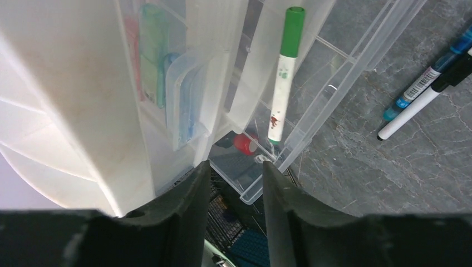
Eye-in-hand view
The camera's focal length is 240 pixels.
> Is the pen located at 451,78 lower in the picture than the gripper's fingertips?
No.
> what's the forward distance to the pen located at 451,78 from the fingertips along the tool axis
62 mm.
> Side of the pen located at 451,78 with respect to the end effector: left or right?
Right.
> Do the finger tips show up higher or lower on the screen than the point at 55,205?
Higher.
